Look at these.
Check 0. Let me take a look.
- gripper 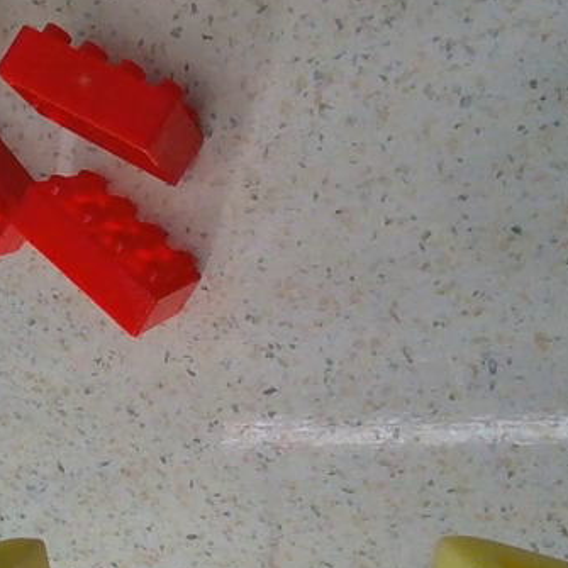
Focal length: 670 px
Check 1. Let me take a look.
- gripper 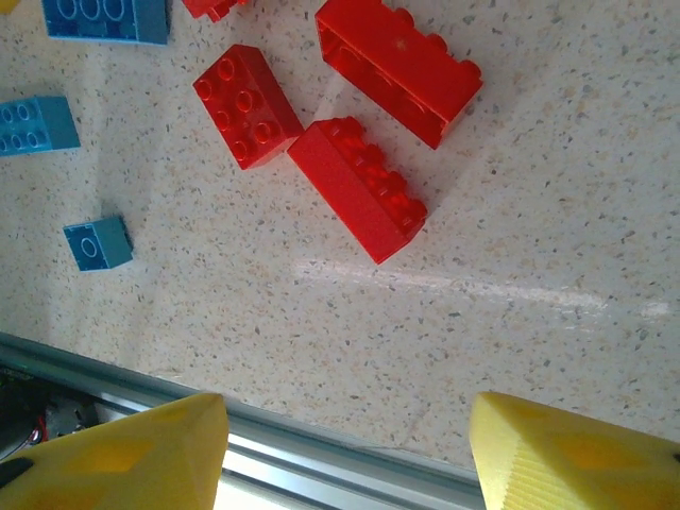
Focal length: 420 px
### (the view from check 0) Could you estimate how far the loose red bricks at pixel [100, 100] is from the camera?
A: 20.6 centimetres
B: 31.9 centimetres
A

